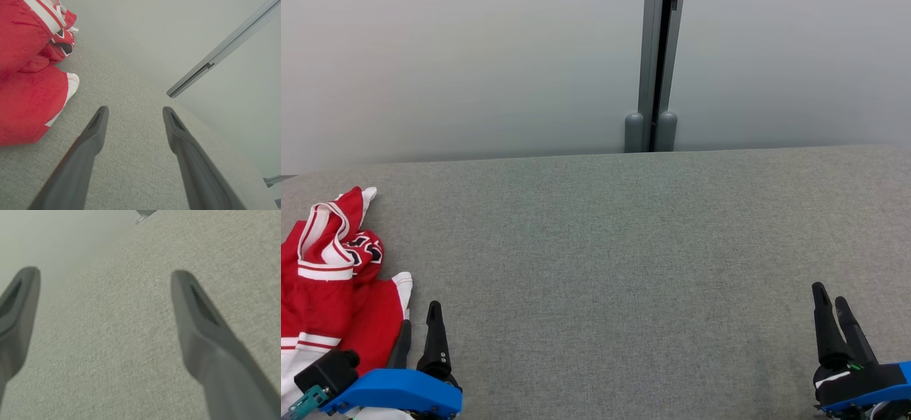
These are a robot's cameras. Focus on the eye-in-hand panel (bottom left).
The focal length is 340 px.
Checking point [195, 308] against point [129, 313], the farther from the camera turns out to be point [129, 313].
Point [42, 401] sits 0.315 m from the camera.
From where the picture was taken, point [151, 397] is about 0.240 m away.
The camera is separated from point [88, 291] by 0.392 m.
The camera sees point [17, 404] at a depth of 0.338 m.
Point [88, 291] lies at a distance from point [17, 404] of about 0.142 m.
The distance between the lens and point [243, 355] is 0.078 m.
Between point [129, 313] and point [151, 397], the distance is 0.091 m.
